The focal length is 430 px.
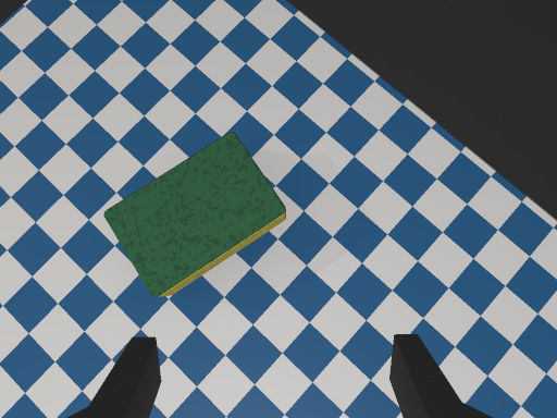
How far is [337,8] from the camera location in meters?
1.325

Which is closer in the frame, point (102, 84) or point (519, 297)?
point (519, 297)

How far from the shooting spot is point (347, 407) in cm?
31.0

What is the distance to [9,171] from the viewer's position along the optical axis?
347mm

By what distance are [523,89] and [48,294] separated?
136.6 centimetres

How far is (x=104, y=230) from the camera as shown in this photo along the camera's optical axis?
33.7cm

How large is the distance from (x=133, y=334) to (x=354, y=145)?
22.5 cm

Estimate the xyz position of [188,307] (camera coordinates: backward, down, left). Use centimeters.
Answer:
(-32.5, 7.5, 6.8)

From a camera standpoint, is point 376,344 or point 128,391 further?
point 376,344

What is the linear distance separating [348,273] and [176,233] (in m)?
0.132

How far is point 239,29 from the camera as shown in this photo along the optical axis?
365 millimetres

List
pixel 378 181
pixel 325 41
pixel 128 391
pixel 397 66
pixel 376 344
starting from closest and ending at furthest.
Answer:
pixel 128 391, pixel 376 344, pixel 378 181, pixel 325 41, pixel 397 66

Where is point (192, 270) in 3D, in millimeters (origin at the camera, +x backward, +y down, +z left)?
(-290, 42, 59)

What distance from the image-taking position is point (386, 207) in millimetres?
336

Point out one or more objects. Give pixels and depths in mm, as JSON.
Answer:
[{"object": "sponge", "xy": [195, 216], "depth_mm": 297}]

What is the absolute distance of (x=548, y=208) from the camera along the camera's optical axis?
3.944 ft

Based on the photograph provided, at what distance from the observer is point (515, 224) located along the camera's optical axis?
331 mm

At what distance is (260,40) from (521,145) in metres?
1.131
